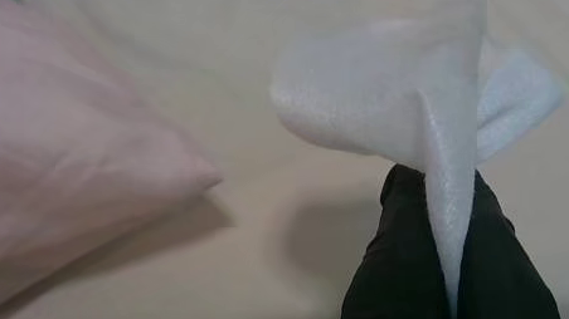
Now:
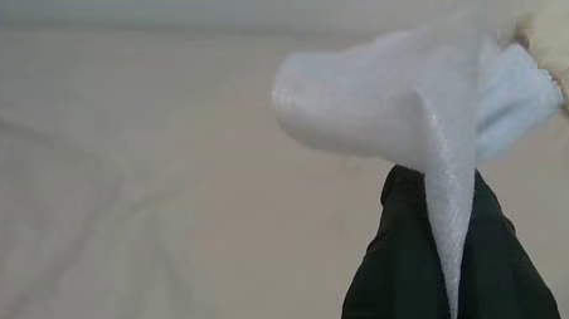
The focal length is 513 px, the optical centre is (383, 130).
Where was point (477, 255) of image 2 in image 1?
on the gripper
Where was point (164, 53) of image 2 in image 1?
out of view
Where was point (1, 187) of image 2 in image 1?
out of view
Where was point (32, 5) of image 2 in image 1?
out of view
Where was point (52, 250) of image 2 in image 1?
out of view
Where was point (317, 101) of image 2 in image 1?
moved
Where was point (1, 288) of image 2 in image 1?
out of view
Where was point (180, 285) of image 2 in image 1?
out of view
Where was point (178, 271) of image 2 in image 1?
out of view
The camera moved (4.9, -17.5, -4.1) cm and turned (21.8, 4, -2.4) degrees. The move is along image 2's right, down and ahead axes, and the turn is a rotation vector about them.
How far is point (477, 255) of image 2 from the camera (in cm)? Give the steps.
Match in image 1: it moves with the camera, so can't triangulate
Depth ≈ 6.7 cm
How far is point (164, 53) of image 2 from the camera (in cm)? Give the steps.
Match in image 1: out of view, so can't triangulate
Depth ≈ 82.8 cm
